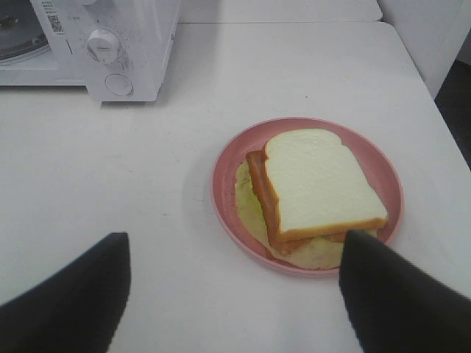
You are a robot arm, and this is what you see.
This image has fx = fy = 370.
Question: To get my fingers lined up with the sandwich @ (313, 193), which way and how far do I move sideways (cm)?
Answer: right by 8.2 centimeters

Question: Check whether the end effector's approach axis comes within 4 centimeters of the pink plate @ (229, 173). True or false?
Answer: false

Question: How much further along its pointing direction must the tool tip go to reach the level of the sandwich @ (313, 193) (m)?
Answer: approx. 0.230 meters

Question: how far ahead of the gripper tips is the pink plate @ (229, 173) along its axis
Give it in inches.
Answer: approx. 11.8 inches

